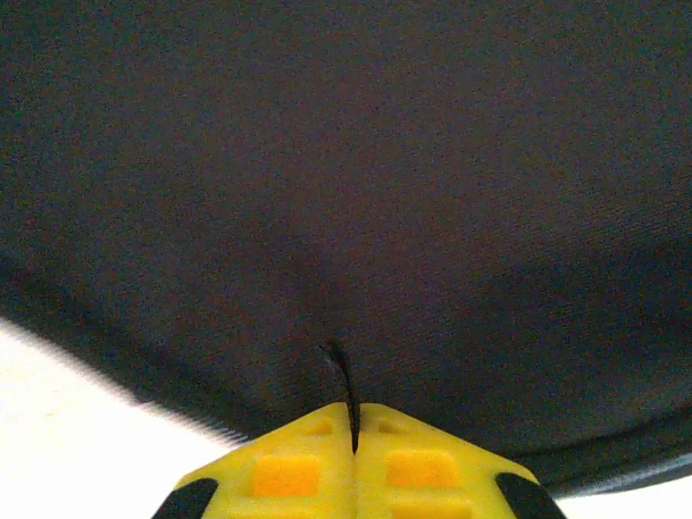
(1) How far from the camera would you say the spot at pixel 555,177 is?
Solution: Approx. 13.7cm
(2) Tell me if the spot at pixel 290,309 is nearer to the camera than 40cm. Reply YES or NO.
Solution: YES
(3) Tell me which of the spot at pixel 649,415 and the spot at pixel 57,348 is more distant from the lens.
Solution: The spot at pixel 57,348
(4) Can you measure the spot at pixel 555,177 to the spot at pixel 649,415?
Solution: Approx. 7.8cm
(5) How big is the depth gap between the spot at pixel 43,271 and the spot at pixel 669,228?
Solution: Approx. 2.5cm
